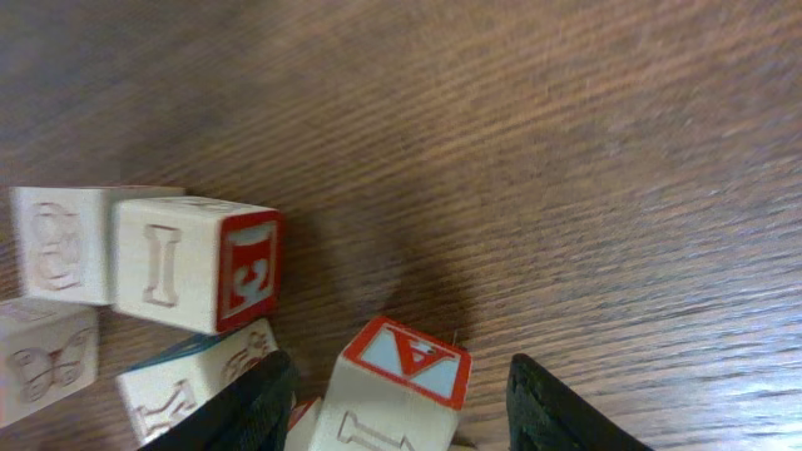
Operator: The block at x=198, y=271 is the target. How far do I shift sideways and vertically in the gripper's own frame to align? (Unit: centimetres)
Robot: Move 4.8 centimetres left and 2.0 centimetres up.
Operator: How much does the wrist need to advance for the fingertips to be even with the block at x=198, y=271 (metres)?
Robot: Roughly 0.012 metres.
